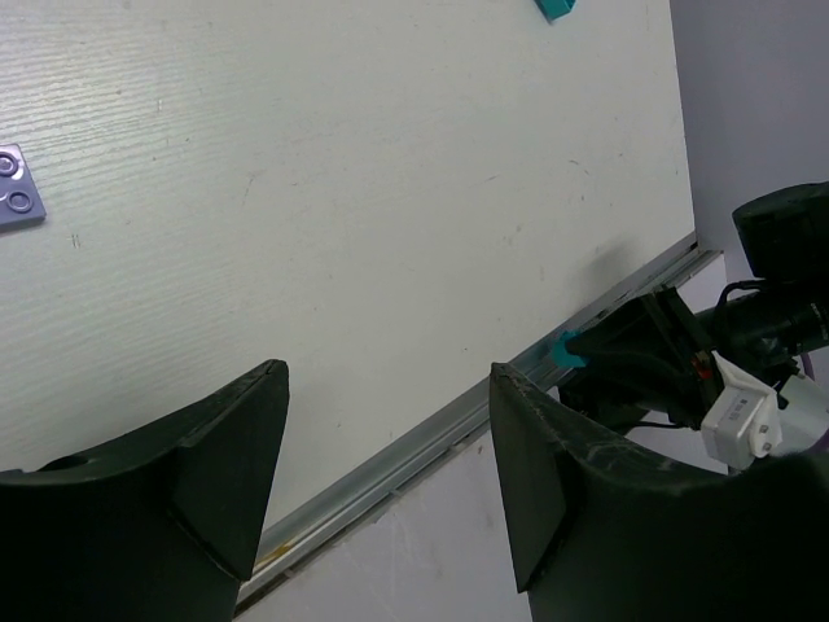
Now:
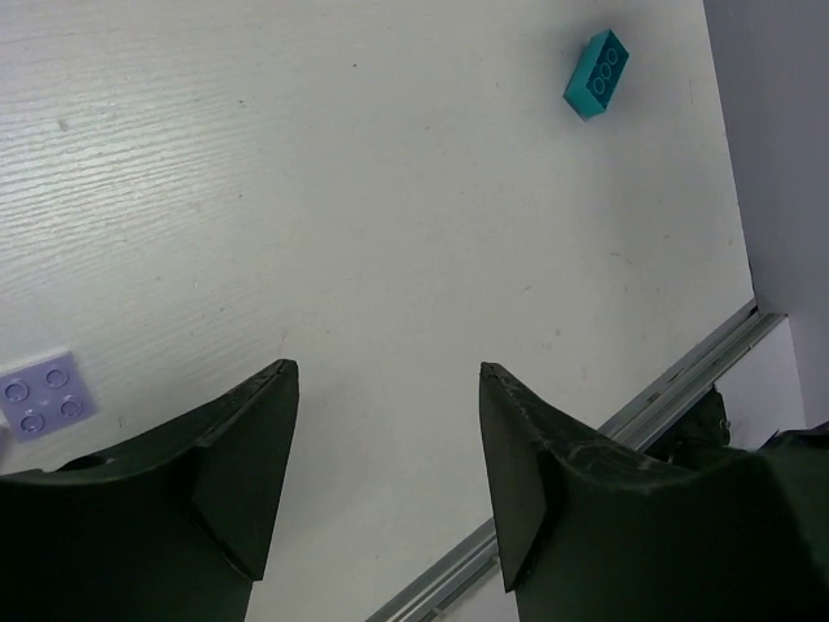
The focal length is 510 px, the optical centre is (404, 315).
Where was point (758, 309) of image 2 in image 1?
[697, 245]
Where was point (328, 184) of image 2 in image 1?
[300, 30]
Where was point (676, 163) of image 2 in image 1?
[632, 85]
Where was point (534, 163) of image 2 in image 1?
[502, 55]
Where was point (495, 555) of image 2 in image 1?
[454, 442]
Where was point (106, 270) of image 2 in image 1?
[59, 70]
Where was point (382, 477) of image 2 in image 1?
[346, 345]
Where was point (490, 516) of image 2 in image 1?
[450, 402]
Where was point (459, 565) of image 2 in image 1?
[419, 447]
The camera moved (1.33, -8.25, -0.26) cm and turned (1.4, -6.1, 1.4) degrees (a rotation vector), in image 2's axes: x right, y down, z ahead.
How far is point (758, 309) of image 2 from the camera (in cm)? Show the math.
Match in image 1: (697, 245)
Lens distortion: small
With the camera's turn undone = (697, 245) rotated by (-1.4, 6.1, -1.4) degrees = (771, 245)
Shift in y = 245 - 309 = -64 px
Pixels from centre = 245 - 315 = -70 px
Depth = (focal length * move down - pixels from centre * move ahead) / shift = (510 * (-8.25) - (-70) * (-0.26)) / (-64) = (-4207.5 - 18.2) / (-64) = -4225.7 / (-64) = 66.0 cm
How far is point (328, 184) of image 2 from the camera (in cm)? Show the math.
Match in image 1: (300, 30)
Lens distortion: small
With the camera's turn undone = (300, 30) rotated by (-1.4, 6.1, -1.4) degrees = (350, 52)
Shift in y = 52 - 184 = -132 px
Pixels from centre = 52 - 315 = -263 px
Depth = (focal length * move down - pixels from centre * move ahead) / shift = (510 * (-8.25) - (-263) * (-0.26)) / (-132) = (-4207.5 - 68.38) / (-132) = -4275.88 / (-132) = 32.4 cm
